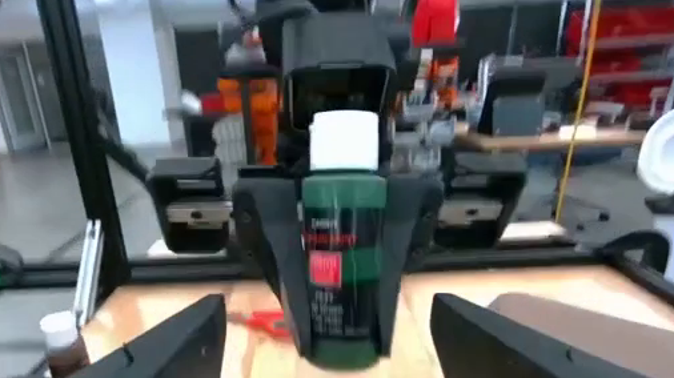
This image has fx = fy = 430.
> Going 14 cm along the direction the fingers point: short of the white cap located at <344, 141> still? Yes or no?
No
> Sideways, where's the white cap located at <344, 141> compared to the fingertips? Reply in plain English.
Roughly 1.1 cm to the right for the white cap located at <344, 141>.
> Find how much the white cap located at <344, 141> is above or below the end effector axis, per the wrist camera. Reply in plain English.
3.2 cm up relative to the gripper axis.
